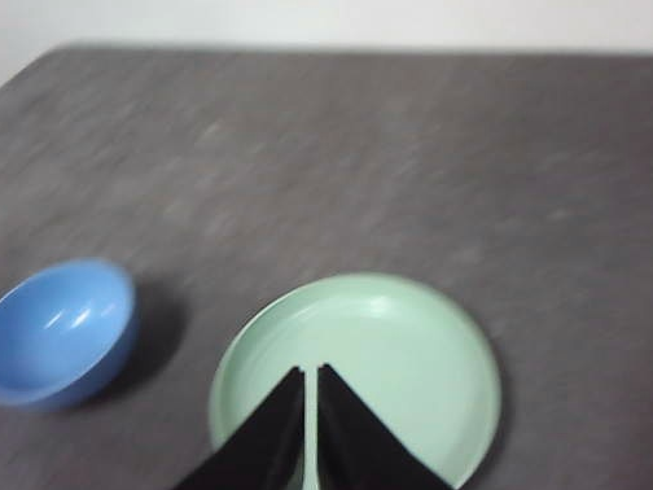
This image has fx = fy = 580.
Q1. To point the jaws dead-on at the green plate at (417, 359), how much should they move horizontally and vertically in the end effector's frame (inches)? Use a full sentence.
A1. The sideways and vertical offset from the gripper's axis to the green plate at (417, 359) is 3.2 in to the right and 6.5 in down.

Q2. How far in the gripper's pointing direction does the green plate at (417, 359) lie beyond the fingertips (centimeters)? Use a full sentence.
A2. Moving straight along its axis, the tool tip reaches the level of the green plate at (417, 359) after 26.9 cm.

